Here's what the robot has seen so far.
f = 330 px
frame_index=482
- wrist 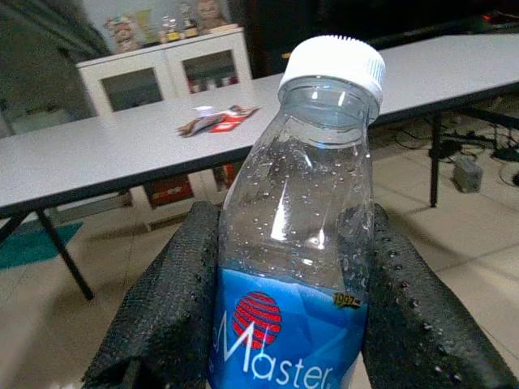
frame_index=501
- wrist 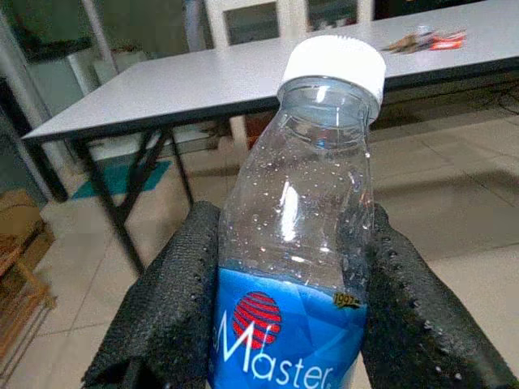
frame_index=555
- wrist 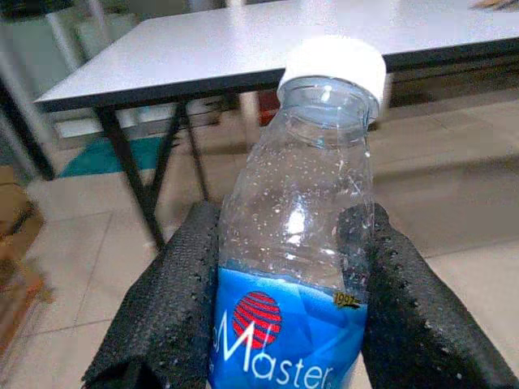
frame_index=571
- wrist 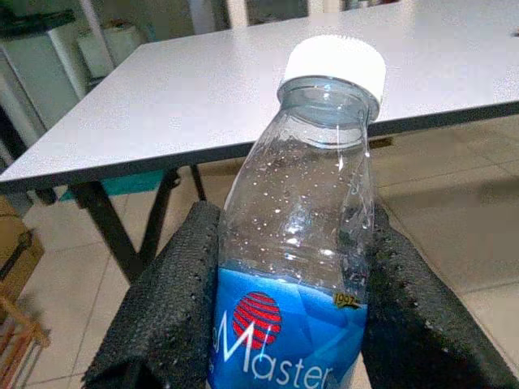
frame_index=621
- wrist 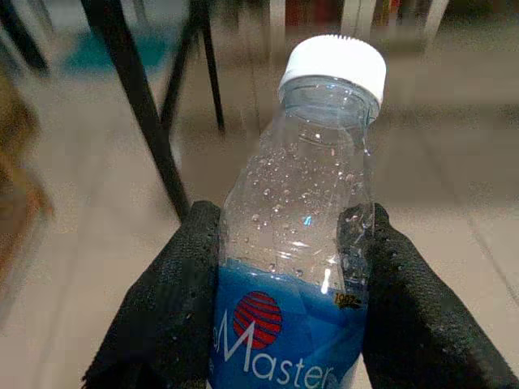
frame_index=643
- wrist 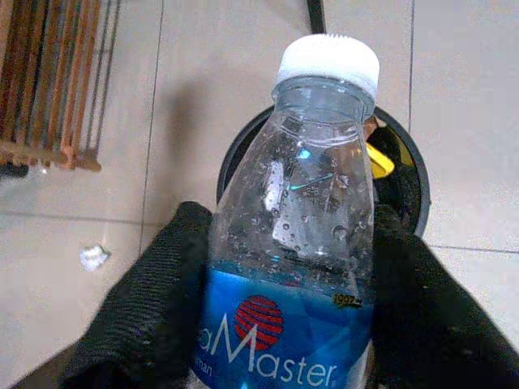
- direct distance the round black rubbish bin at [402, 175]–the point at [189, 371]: 380 mm
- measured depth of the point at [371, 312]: 73 mm
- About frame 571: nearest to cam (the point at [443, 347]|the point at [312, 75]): the point at [443, 347]
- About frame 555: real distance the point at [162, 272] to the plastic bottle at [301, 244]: 29 mm
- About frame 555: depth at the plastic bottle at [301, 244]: 69 mm
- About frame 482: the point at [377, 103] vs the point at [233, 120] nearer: the point at [377, 103]
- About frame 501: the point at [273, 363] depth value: 64 mm
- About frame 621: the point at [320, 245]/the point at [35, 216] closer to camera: the point at [320, 245]
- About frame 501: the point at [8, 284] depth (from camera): 1108 mm
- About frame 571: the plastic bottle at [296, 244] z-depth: 69 mm
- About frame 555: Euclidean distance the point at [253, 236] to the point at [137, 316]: 27 mm
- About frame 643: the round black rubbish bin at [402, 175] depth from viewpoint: 392 mm
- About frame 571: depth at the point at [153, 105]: 465 mm
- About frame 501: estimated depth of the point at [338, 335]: 67 mm
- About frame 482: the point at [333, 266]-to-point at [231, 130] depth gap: 579 mm
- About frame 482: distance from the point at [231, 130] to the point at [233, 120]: 32 mm
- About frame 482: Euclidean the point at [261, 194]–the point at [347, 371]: 44 mm
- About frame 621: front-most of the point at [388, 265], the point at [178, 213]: the point at [388, 265]
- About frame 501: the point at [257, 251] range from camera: 70 mm
